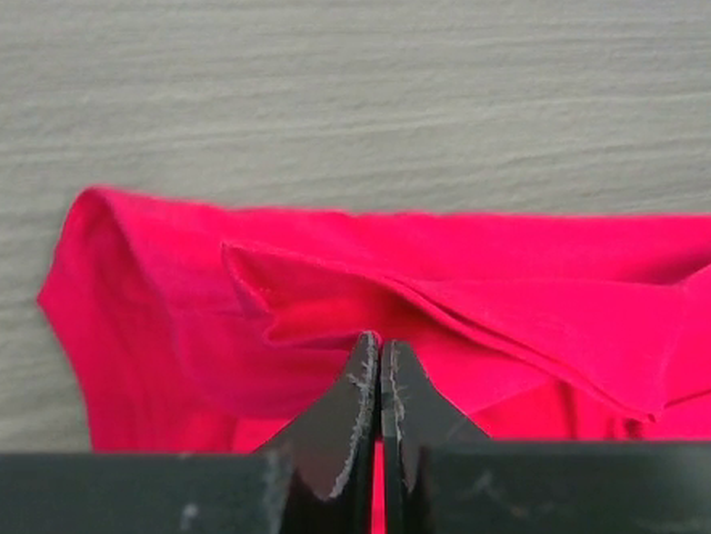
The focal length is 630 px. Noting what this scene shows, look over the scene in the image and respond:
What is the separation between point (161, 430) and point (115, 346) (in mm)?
38

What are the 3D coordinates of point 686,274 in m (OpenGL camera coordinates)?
(0.184, -0.004, -0.338)

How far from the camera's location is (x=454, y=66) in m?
0.351

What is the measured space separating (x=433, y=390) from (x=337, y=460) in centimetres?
3.4

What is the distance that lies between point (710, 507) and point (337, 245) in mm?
261

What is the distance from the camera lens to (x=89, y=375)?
249mm

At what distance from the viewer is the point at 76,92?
0.954ft

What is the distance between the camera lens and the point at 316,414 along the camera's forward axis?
0.323ft

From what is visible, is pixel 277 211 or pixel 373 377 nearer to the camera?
pixel 373 377

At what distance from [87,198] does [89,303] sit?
0.045 m

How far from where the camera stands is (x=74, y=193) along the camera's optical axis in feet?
0.902

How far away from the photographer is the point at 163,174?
0.288 metres

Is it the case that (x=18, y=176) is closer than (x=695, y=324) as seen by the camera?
Yes

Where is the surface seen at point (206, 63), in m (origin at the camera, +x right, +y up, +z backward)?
(-0.072, 0.099, -0.313)

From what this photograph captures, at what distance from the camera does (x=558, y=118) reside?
0.358 metres

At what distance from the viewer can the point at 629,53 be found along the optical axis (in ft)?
1.284

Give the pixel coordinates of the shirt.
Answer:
(560, 314)
